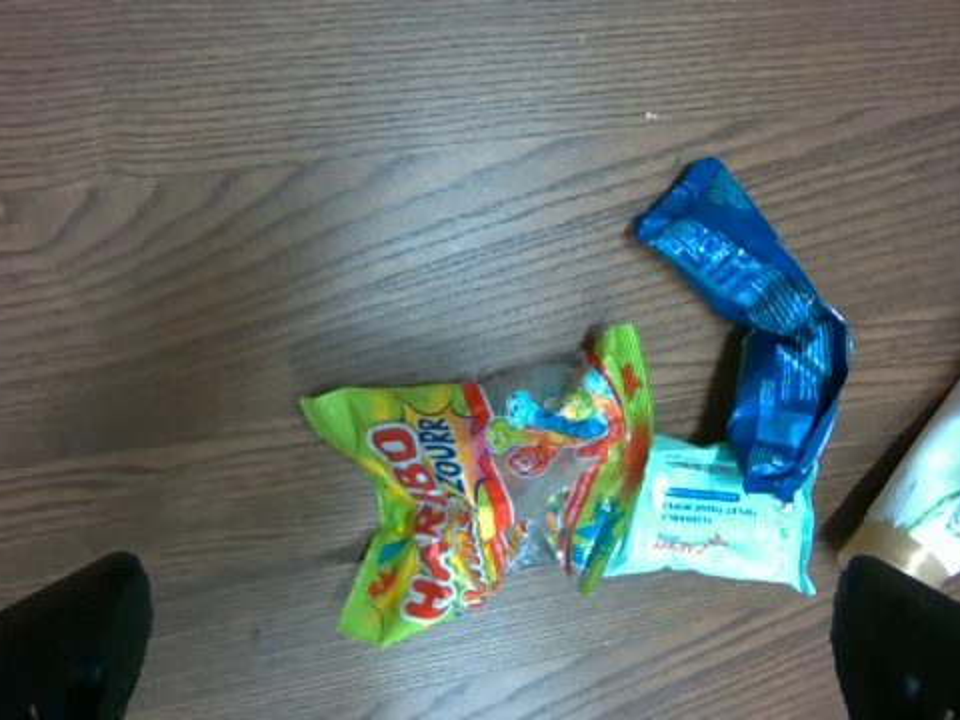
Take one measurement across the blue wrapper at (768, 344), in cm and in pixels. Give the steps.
Physical size: about 16.2 cm
Opposite edges: (692, 166), (817, 458)
Size in the image = sqrt((817 - 692)^2 + (458 - 166)^2) = 318 px
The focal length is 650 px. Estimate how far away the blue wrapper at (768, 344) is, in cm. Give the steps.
Distance = focal length * physical size / size in the image = 650 * 16.2 / 318 = 33.1 cm
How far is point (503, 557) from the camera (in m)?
0.301
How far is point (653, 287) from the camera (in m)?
0.351
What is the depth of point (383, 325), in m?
0.326
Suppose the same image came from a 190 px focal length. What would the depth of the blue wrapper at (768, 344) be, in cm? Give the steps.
Distance = focal length * physical size / size in the image = 190 * 16.2 / 318 = 9.7 cm
